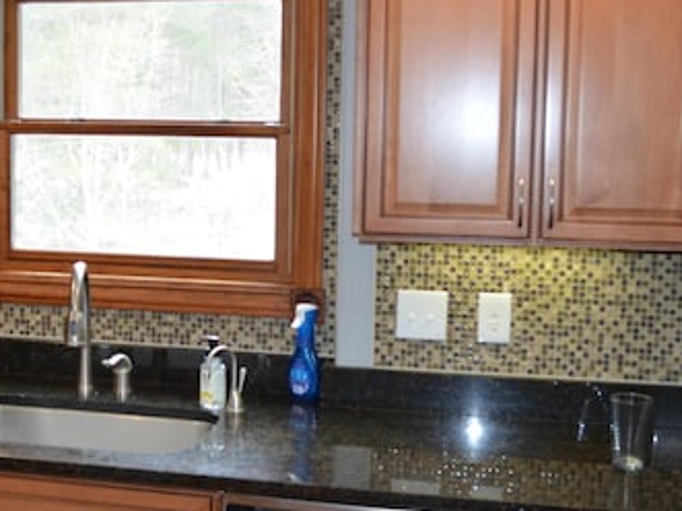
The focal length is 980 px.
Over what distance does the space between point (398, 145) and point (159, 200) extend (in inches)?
33.6

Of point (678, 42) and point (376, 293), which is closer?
point (678, 42)

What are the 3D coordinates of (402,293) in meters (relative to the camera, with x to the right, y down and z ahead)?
(0.16, 0.10, 2.54)

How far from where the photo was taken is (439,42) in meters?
2.19

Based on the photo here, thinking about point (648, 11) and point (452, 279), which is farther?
point (452, 279)

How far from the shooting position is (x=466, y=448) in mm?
2301

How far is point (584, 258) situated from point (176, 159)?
1.13 metres

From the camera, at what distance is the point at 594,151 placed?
219 cm

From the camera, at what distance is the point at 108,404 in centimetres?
253

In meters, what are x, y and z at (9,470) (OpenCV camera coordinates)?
(-0.72, 0.47, 2.09)

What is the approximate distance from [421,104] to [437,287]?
21.4 inches

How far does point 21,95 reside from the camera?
2801mm

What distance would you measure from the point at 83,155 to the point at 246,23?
1.99 ft

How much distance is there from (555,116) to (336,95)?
621 millimetres

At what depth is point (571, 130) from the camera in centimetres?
219

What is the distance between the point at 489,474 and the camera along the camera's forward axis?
2117mm

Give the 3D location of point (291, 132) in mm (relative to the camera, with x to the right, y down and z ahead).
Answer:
(-135, -332, 2654)

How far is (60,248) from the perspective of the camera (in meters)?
2.82

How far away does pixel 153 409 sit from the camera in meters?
2.51

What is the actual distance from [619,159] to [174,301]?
4.00ft
